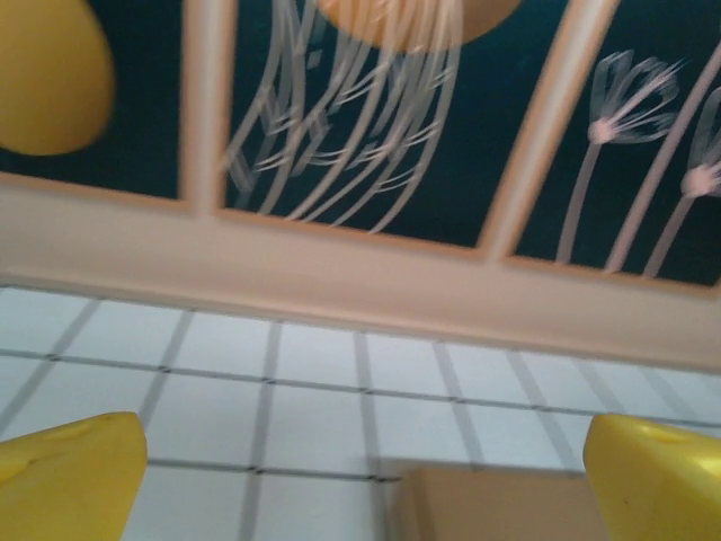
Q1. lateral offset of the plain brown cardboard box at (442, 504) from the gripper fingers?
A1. Right: 58 millimeters.

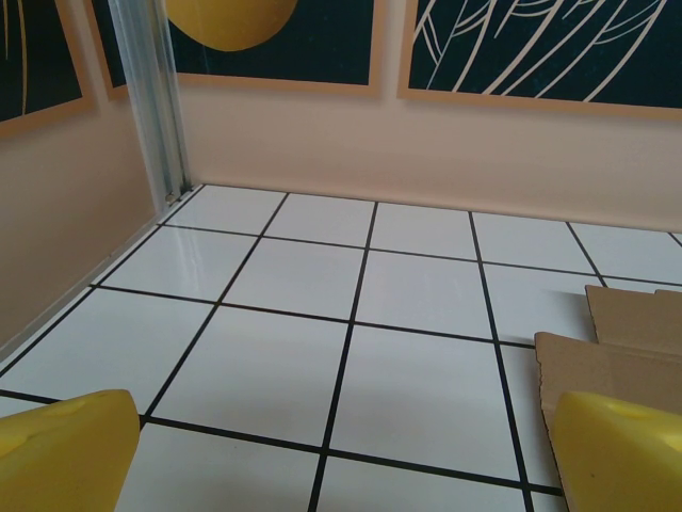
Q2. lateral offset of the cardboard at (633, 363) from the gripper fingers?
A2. Right: 183 millimeters.

